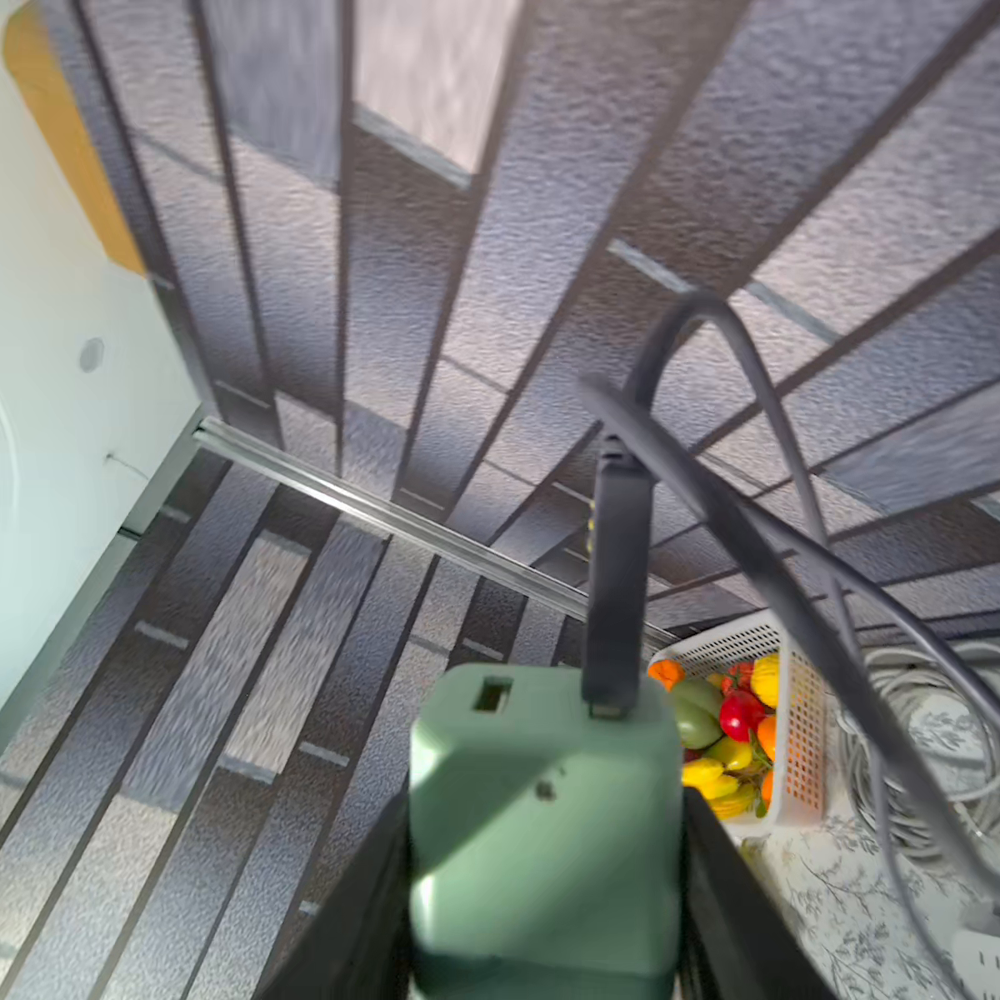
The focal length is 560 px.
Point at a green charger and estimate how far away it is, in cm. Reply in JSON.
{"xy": [547, 793], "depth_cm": 7.9}
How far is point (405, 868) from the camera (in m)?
0.084
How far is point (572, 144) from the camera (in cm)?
32.5
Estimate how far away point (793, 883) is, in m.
0.686
